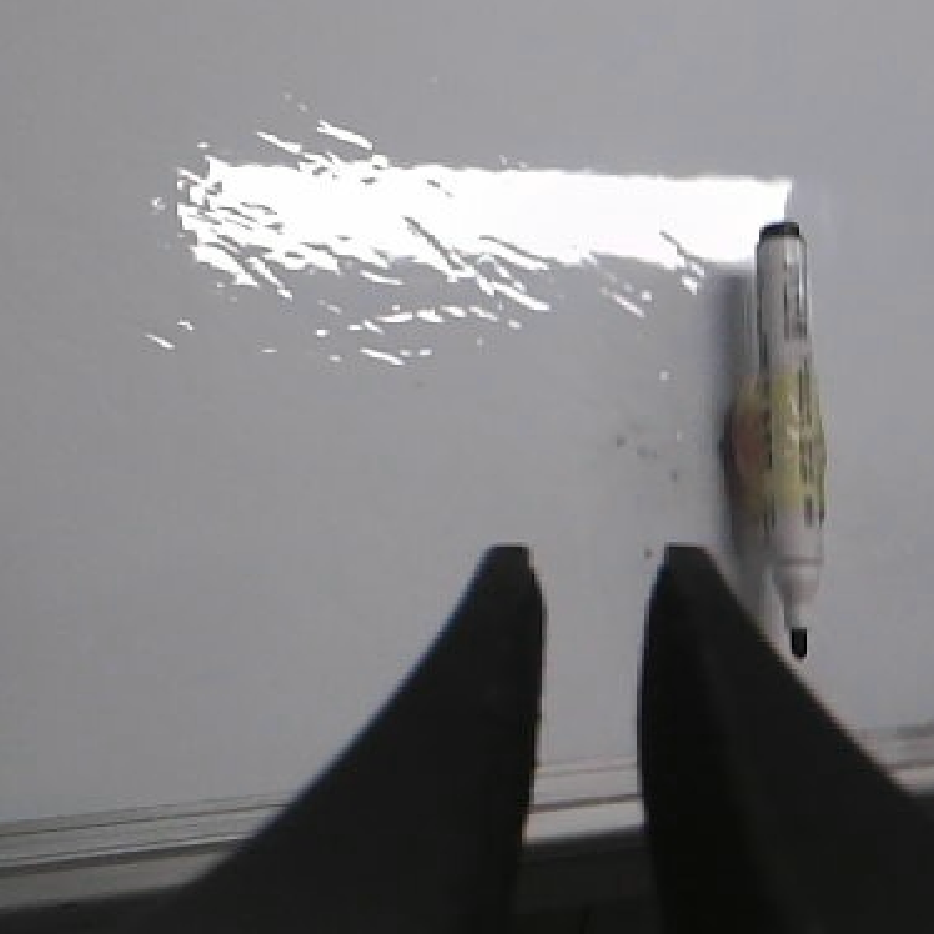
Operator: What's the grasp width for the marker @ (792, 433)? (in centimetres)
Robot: 1.7 cm
